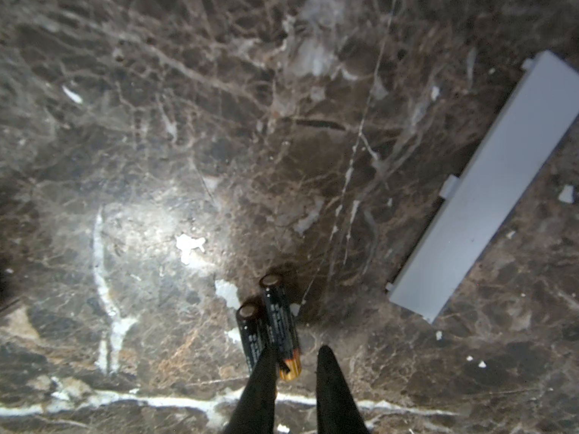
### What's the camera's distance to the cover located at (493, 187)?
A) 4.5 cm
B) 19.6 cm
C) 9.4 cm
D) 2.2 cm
C

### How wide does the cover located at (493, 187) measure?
2.5 cm

